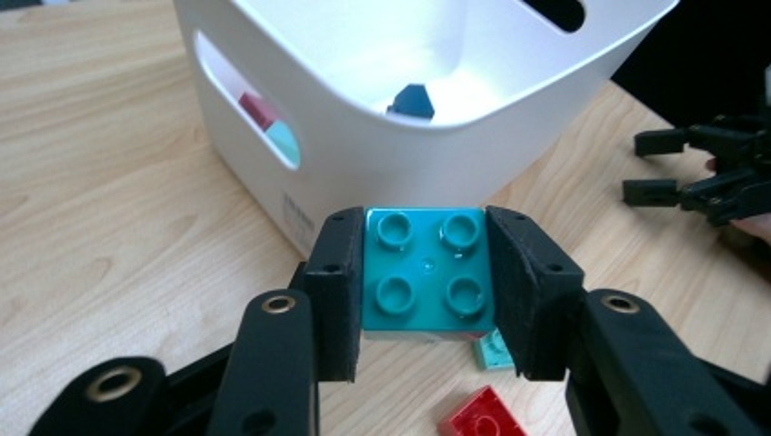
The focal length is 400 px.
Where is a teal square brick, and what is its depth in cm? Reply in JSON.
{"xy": [426, 298], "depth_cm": 9.6}
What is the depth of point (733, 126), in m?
0.336
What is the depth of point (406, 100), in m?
0.299
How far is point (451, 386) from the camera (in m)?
0.229
